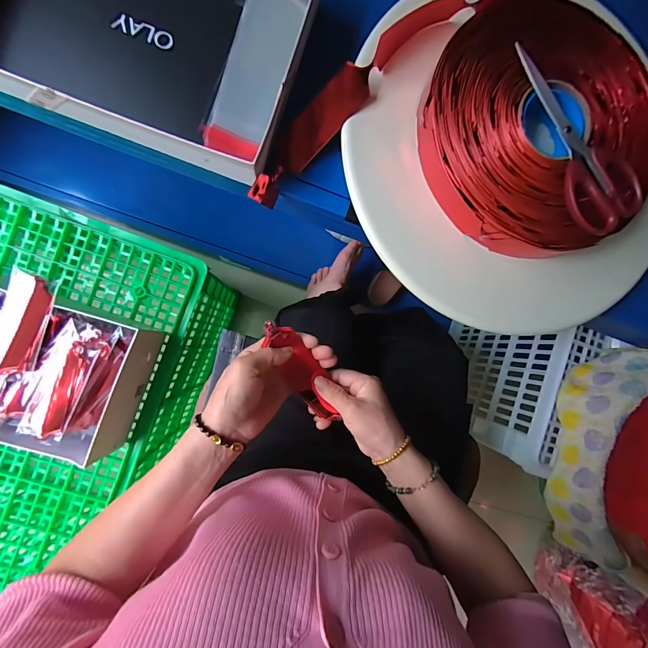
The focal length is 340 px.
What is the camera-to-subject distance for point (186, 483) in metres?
0.302

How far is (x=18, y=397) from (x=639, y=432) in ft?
3.208

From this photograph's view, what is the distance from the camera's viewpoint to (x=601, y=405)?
0.427m

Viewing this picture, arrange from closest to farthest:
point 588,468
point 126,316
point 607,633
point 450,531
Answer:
1. point 450,531
2. point 588,468
3. point 126,316
4. point 607,633

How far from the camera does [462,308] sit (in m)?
0.370

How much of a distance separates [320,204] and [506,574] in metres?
0.416

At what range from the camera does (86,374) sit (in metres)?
0.487

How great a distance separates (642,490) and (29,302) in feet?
3.269

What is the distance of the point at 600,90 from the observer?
1.176ft

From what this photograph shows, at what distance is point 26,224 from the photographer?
0.577 metres

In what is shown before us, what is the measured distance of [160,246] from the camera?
60.0cm

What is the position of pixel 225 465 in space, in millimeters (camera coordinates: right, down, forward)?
(-92, 135, 319)

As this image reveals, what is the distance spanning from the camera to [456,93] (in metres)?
0.337

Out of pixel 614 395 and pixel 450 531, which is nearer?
pixel 450 531

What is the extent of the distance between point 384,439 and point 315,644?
0.593 ft

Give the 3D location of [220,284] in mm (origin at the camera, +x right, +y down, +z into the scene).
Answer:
(-225, -83, 761)

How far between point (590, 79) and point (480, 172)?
168mm

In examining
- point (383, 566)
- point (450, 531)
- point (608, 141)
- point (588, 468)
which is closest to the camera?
point (383, 566)

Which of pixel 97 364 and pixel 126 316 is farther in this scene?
pixel 126 316

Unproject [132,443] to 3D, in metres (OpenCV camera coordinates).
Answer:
(-0.319, 0.201, 0.574)

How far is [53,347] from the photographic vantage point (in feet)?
1.581

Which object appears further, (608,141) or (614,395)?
(614,395)

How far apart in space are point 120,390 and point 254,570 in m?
0.374
